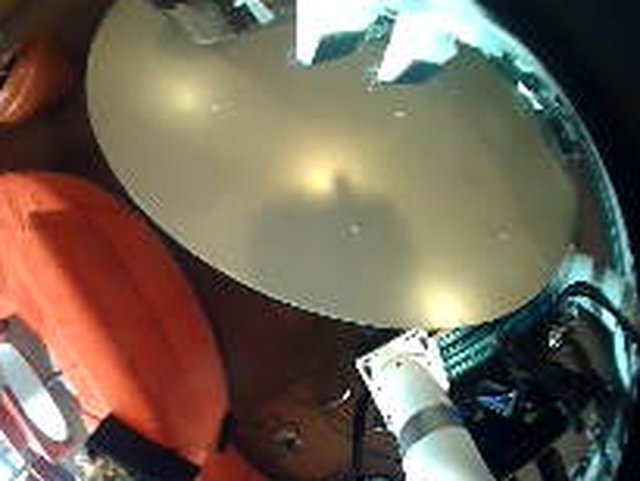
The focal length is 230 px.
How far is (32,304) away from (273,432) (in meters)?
1.547

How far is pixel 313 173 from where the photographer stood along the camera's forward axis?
289 millimetres

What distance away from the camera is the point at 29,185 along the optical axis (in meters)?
0.555

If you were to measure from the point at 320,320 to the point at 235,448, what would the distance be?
1.031 m

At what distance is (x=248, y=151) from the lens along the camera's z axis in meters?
0.283

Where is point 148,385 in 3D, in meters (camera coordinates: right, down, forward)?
(-0.455, 0.380, 0.429)

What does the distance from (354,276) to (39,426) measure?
2301 millimetres

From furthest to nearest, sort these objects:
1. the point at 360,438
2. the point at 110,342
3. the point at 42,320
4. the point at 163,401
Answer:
the point at 42,320
the point at 163,401
the point at 110,342
the point at 360,438

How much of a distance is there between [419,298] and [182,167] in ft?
1.106

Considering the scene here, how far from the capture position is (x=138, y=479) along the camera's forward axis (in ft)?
0.856

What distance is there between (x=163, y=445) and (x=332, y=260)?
72.1 centimetres

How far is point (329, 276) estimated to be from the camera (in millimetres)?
293

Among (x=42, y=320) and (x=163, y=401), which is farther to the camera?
(x=42, y=320)

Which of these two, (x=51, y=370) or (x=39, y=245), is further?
(x=51, y=370)

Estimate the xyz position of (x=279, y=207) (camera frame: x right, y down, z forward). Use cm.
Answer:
(-4.5, -3.9, 28.7)

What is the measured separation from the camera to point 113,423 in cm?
35.2

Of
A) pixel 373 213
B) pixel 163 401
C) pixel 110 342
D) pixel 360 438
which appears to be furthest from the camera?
pixel 163 401

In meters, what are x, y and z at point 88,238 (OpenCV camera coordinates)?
(-0.680, -0.075, 0.510)

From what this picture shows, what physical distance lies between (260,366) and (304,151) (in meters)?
1.058

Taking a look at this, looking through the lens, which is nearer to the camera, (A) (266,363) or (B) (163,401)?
(B) (163,401)

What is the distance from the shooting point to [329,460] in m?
1.068

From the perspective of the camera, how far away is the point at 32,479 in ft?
0.766

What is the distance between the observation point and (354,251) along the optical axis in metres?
0.294
